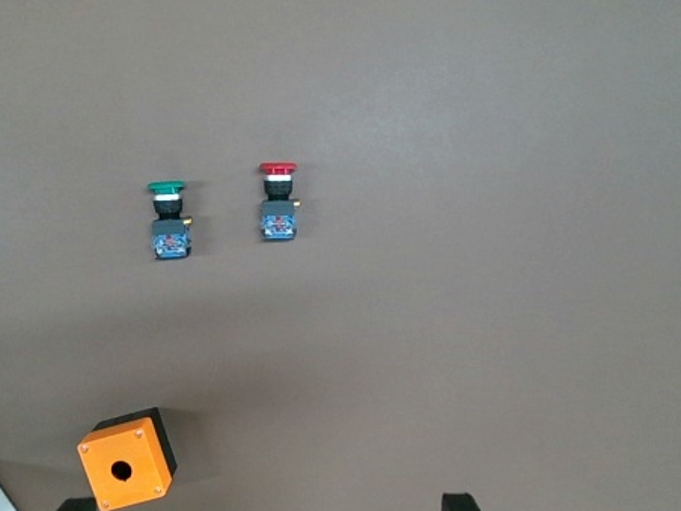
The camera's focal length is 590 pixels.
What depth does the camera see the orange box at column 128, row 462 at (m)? Depth: 0.571 m.
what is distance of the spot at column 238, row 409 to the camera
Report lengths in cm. Around 63.7 cm.
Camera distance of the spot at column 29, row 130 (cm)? About 59.5 cm from the camera.
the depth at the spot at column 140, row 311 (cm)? 62.0 cm from the camera.
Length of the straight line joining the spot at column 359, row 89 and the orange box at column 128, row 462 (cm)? 44.8 cm
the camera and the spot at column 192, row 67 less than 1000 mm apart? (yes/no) Yes.
